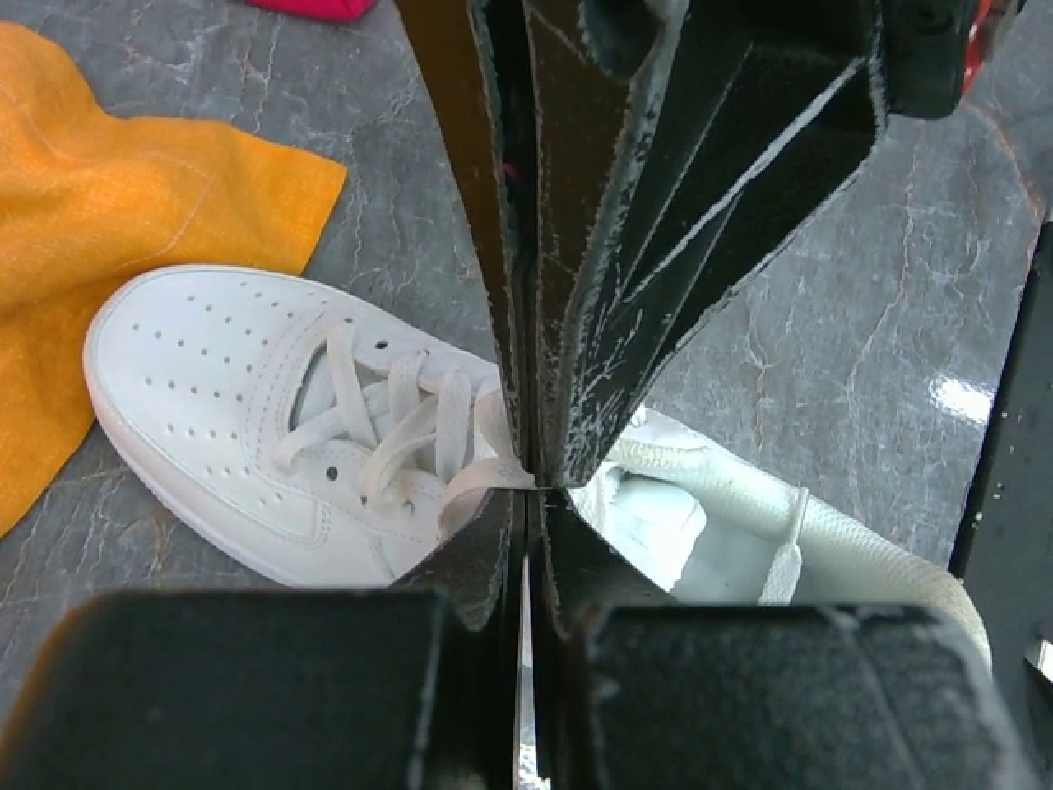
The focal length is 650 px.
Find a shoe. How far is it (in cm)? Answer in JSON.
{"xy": [323, 440], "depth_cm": 18.1}
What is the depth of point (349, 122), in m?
0.281
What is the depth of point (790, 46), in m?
0.080
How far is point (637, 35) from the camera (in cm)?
6.1
